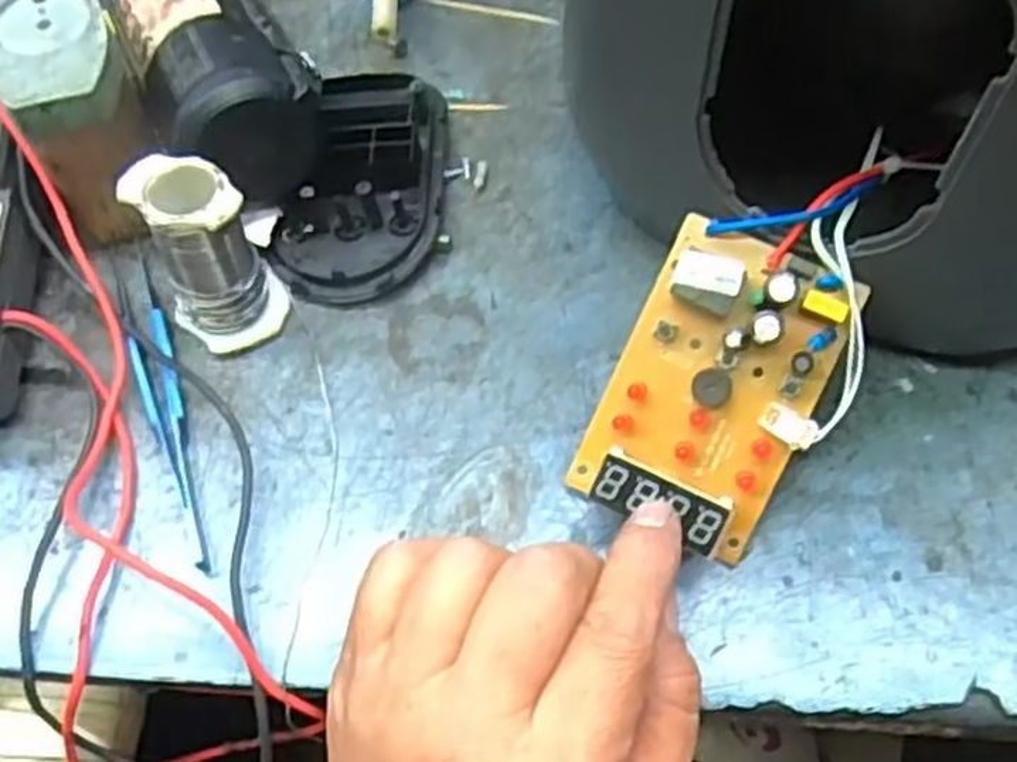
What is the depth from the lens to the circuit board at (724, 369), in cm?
29.8
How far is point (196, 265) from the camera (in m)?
0.31
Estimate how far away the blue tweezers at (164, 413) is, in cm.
33.8
